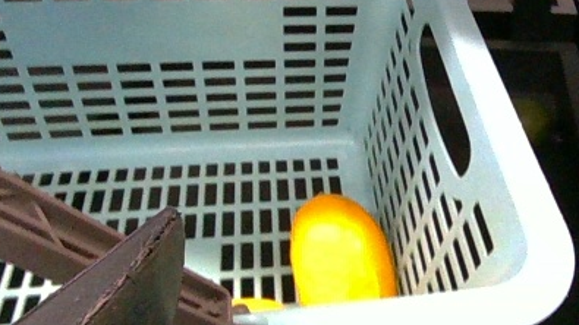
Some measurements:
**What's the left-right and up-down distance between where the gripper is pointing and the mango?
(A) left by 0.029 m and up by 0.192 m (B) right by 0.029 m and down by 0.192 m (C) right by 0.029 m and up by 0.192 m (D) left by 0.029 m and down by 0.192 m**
D

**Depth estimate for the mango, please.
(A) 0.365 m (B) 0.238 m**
A

